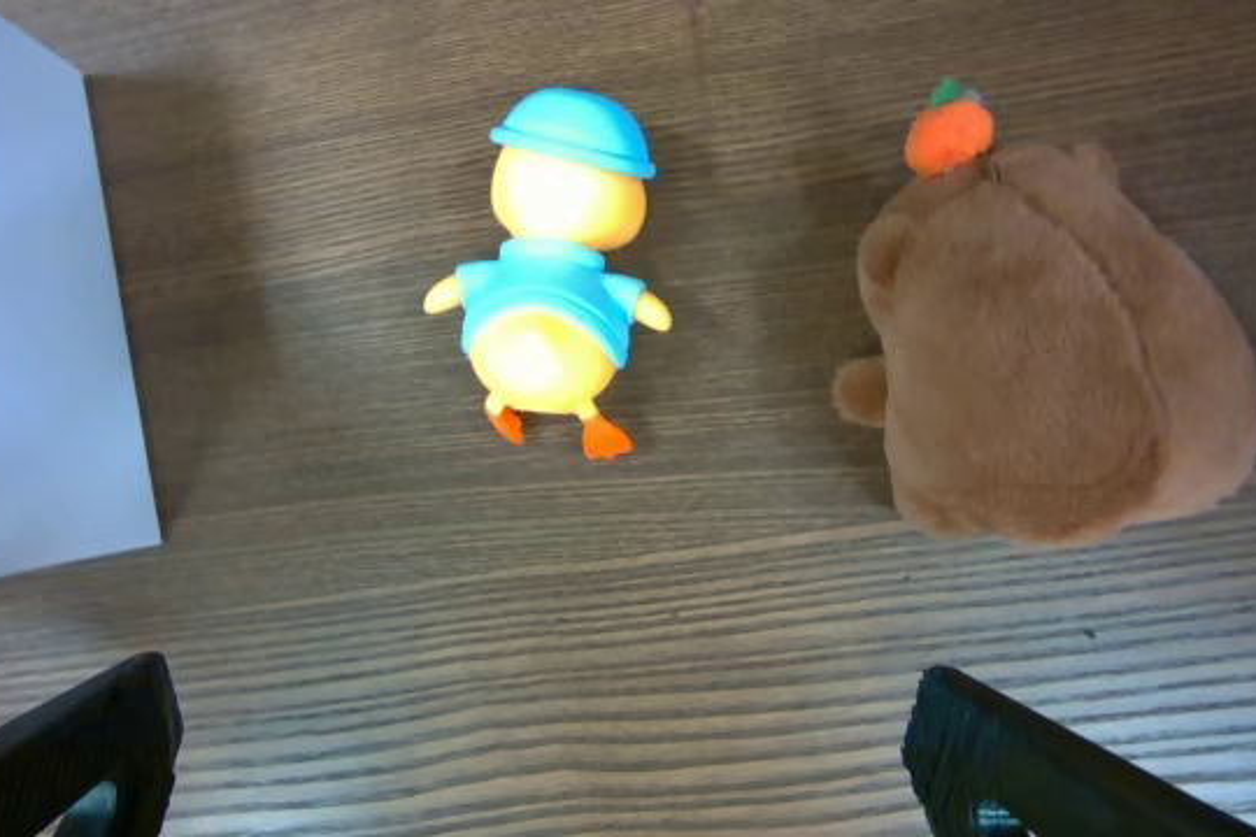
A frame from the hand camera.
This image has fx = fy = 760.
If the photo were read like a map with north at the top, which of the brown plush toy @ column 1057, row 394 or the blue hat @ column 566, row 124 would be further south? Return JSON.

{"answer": "the brown plush toy"}

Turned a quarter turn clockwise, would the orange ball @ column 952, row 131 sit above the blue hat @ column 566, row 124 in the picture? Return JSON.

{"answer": "no"}

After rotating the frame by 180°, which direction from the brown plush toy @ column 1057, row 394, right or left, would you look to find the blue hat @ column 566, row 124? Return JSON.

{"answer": "right"}

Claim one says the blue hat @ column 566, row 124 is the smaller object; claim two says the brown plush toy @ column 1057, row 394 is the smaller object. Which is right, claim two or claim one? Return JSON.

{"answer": "claim one"}

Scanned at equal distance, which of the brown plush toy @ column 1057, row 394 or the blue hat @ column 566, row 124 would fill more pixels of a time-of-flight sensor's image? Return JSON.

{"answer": "the brown plush toy"}

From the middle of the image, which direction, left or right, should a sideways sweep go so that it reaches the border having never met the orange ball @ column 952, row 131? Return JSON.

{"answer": "left"}

